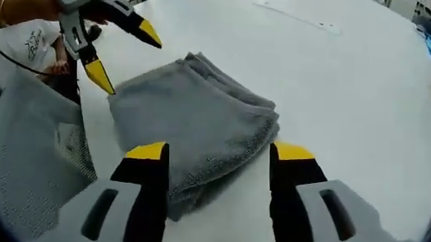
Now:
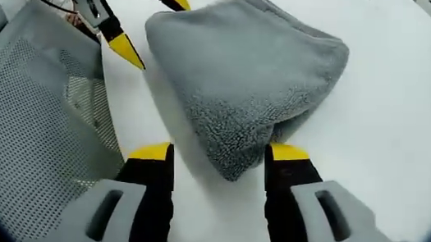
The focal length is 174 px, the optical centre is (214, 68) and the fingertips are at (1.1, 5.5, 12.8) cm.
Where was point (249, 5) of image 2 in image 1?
[193, 72]
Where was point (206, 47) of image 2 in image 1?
[154, 118]
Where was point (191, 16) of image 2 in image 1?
[145, 87]
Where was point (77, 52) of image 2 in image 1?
[61, 112]
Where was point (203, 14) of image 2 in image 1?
[155, 84]
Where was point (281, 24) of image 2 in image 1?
[216, 92]
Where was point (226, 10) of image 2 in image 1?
[173, 78]
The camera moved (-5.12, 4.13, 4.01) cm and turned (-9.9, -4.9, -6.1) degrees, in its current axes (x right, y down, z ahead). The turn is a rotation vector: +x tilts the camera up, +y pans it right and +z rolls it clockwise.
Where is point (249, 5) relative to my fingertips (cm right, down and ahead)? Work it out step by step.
Match in image 1: (193, 72)
Lens distortion: small
Without the rotation = (193, 72) rotated by (9.9, 4.9, 6.1) degrees = (209, 40)
Disparity in x = 209 − 249 = -40 px
Pixels from centre = 209 − 214 = -5 px
Depth = (focal length × move right − pixels from centre × move ahead) ÷ disparity = (174 × (-5.12) − (-5) × 4.01) ÷ (-40) = (-890.88 − (-20.05)) ÷ (-40) = -870.83 ÷ (-40) = 21.8 cm
Right of the camera ≈ 4.7 cm
Down from the camera ≈ -8.4 cm
From the fingertips = (right, down, depth) − fingertips = (4.7, -8.4, 21.8) − (1.1, 5.5, 12.8) = (3.6, -13.9, 9.0) cm
Would the fingertips close on that exact spot? no
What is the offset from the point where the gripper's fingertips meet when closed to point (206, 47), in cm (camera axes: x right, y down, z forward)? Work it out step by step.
Match in image 1: (154, 118)
Lens distortion: too large to triangulate
Estimated depth ≈ 15.7 cm
Right of the camera = (x − centre x) × depth ÷ focal length = (206 − 214) × 15.7 ÷ 174 = -0.7 cm
Down from the camera = (y − centre y) × depth ÷ focal length = (47 − 68) × 15.7 ÷ 174 = -1.9 cm
From the fingertips = (right, down, depth) − fingertips = (-0.7, -1.9, 15.7) − (1.1, 5.5, 12.8) = (-1.8, -7.4, 2.9) cm
Would the fingertips close on that exact spot? no
